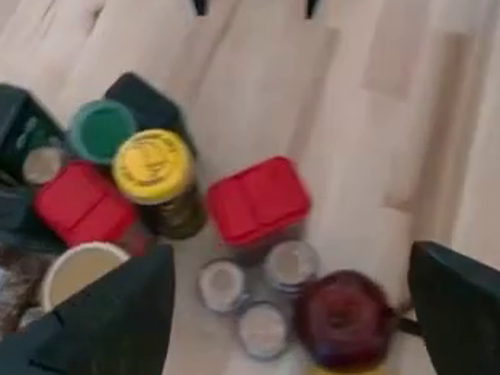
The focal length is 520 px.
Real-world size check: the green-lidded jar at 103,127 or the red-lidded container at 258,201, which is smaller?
the green-lidded jar
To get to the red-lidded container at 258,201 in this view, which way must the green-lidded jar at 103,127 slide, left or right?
right
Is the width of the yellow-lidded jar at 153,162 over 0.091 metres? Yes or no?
no
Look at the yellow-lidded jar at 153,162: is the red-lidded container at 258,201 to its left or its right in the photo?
right
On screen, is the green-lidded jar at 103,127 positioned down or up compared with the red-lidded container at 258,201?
up
